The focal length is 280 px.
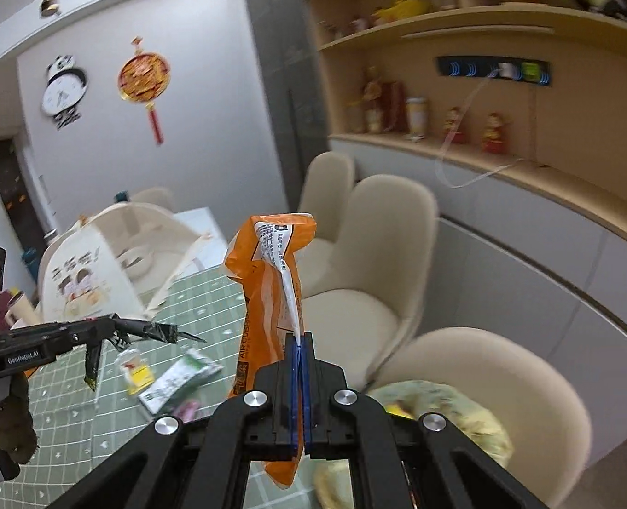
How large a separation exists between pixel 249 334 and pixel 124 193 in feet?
4.315

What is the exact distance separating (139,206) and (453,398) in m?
0.992

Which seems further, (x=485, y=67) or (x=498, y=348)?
(x=485, y=67)

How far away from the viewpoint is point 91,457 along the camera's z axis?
0.287 meters

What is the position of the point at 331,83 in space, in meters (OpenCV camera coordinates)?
(0.099, -0.841, 1.216)

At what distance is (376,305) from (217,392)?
75.1 cm

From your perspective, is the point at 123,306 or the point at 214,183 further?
the point at 214,183

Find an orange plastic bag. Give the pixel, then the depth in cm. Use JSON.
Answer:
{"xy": [269, 294], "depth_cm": 13.9}

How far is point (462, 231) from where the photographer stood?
0.826 meters

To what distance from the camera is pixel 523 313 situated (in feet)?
2.191

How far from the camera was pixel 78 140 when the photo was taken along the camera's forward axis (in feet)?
4.550

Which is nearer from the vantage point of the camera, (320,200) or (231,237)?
(320,200)

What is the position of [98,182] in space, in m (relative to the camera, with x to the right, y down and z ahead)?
(-1.556, -0.562, 1.597)

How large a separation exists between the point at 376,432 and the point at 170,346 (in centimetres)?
59.0

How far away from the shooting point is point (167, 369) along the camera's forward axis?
477mm

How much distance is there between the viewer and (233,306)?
62.2cm

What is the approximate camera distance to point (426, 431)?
2.42 inches

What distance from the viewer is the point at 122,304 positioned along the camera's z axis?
1.997 ft
